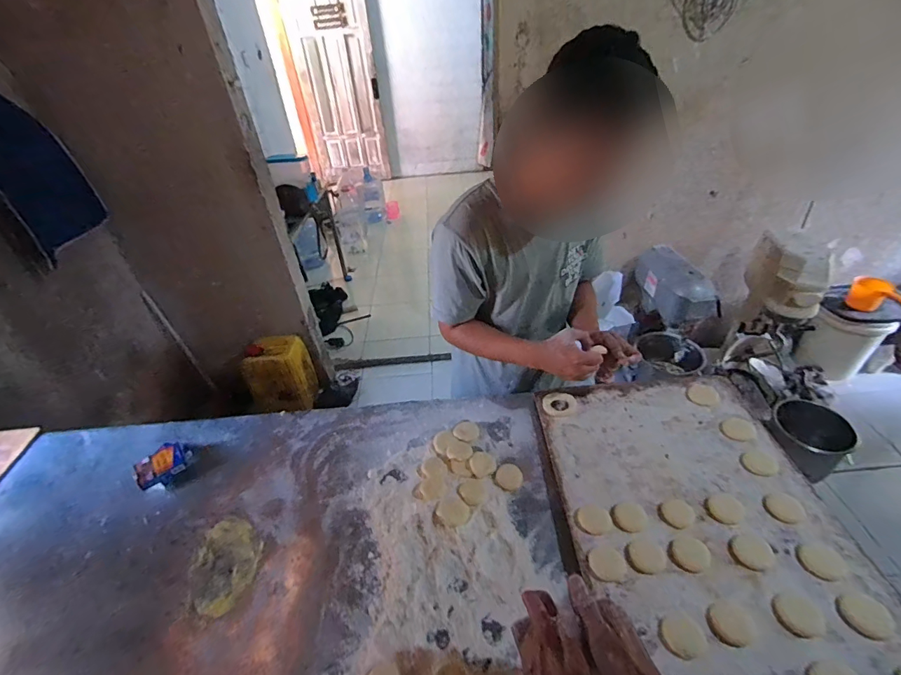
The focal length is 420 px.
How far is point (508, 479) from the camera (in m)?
0.794
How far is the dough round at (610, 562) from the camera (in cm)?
64.5
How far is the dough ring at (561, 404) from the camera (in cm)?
90.0
